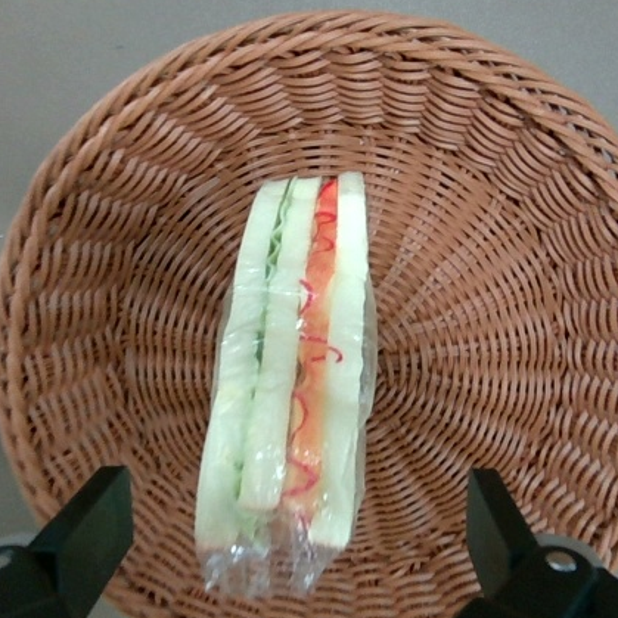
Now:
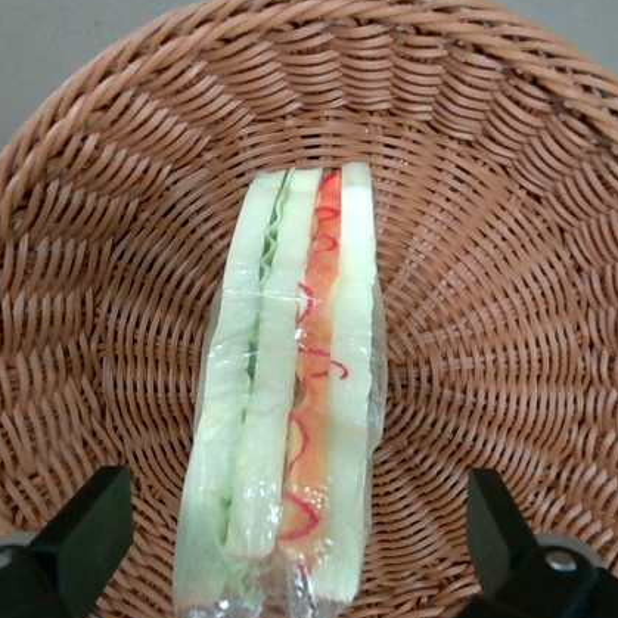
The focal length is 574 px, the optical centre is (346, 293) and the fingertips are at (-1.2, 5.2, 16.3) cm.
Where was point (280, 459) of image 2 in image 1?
[284, 429]
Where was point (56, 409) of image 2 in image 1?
[86, 393]
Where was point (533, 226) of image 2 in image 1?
[512, 227]
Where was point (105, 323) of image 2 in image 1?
[128, 317]
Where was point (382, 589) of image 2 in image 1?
[379, 557]
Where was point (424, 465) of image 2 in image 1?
[415, 443]
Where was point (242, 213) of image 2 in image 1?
[250, 218]
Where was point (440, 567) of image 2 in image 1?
[431, 536]
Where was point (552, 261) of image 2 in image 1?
[530, 259]
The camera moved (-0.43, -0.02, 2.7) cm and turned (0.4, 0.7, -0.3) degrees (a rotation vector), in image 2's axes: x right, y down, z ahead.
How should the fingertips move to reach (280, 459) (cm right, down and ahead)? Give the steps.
Same point in image 1: (284, 429)
Lens distortion: small
Corrected for the turn = (284, 429) rotated by (-0.4, -0.7, 0.3) degrees = (276, 433)
Shift in y = 433 - 459 = -26 px
Pixels from centre = 433 - 293 = 140 px
Depth = (focal length * move down - pixels from centre * move ahead) / shift = (574 * (-0.02) - 140 * 2.7) / (-26) = (-11.48 - 378) / (-26) = -389.48 / (-26) = 15.0 cm
Right of the camera = (x - centre x) * depth / focal length = (280 - 346) * 15.0 / 574 = -1.7 cm
Down from the camera = (y - centre y) * depth / focal length = (459 - 293) * 15.0 / 574 = 4.3 cm
From the fingertips = (right, down, depth) - fingertips = (-1.7, 4.3, 15.0) - (-1.2, 5.2, 16.3) = (-0.5, -0.9, -1.3) cm
If I closed now, would that point be between the fingertips? maybe
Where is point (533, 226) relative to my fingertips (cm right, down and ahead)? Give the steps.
Same point in image 1: (512, 227)
Lens distortion: small
Corrected for the turn = (512, 227) rotated by (-0.4, -0.7, 0.3) degrees = (505, 232)
Shift in x = 505 - 533 = -28 px
Pixels from centre = 505 - 346 = 159 px
Depth = (focal length * move right - pixels from centre * move ahead) / shift = (574 * (-0.43) - 159 * 2.7) / (-28) = (-246.82 - 429.3) / (-28) = -676.12 / (-28) = 24.1 cm
Right of the camera = (x - centre x) * depth / focal length = (533 - 346) * 24.1 / 574 = 7.9 cm
Down from the camera = (y - centre y) * depth / focal length = (226 - 293) * 24.1 / 574 = -2.8 cm
From the fingertips = (right, down, depth) - fingertips = (7.9, -2.8, 24.1) - (-1.2, 5.2, 16.3) = (9.1, -8.0, 7.8) cm
If I closed now, would that point be between the fingertips? no
